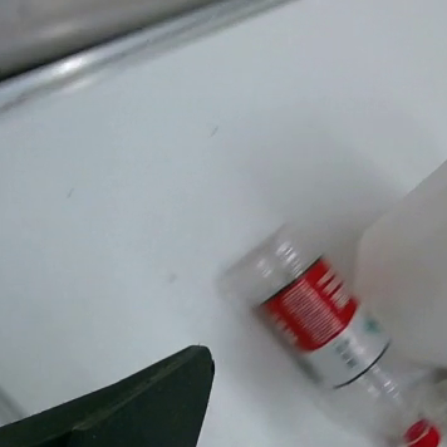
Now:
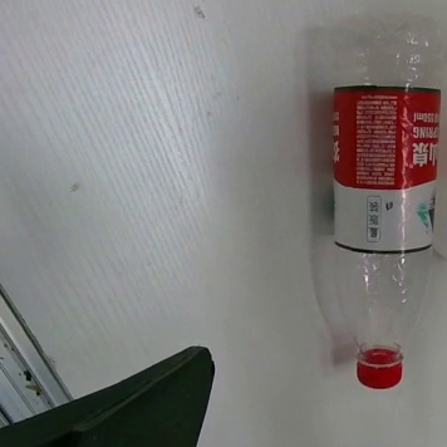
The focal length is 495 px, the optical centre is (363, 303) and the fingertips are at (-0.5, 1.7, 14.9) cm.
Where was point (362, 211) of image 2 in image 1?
[335, 357]
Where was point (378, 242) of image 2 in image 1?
[358, 367]
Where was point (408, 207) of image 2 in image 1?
[357, 333]
